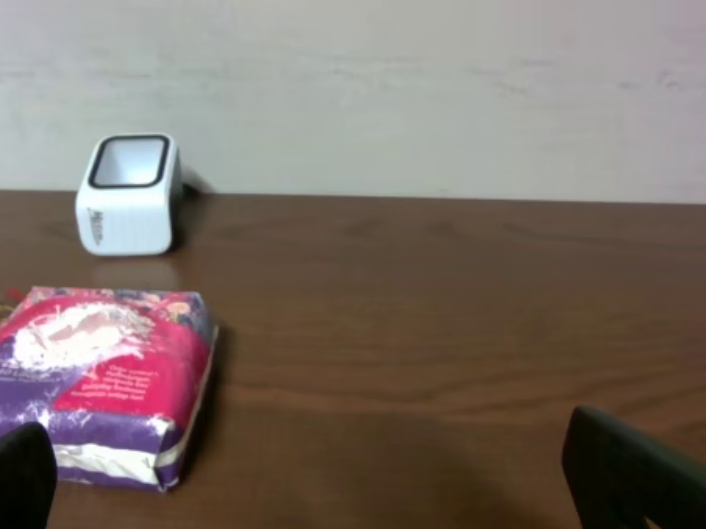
What's the along-axis gap between the gripper tips and the white barcode scanner (millimeters)? Just the number.
397

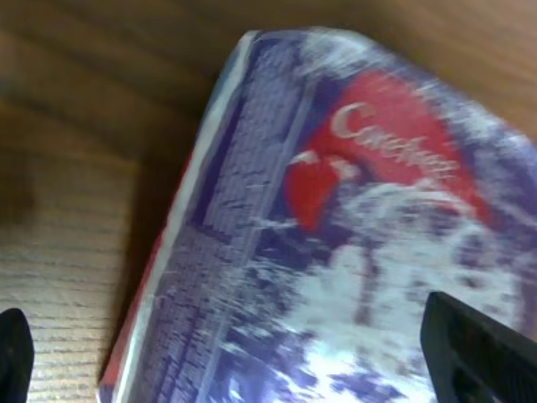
What's the along-axis gap between the gripper tips and the purple-pink pack (millimeters)? Just the number.
22

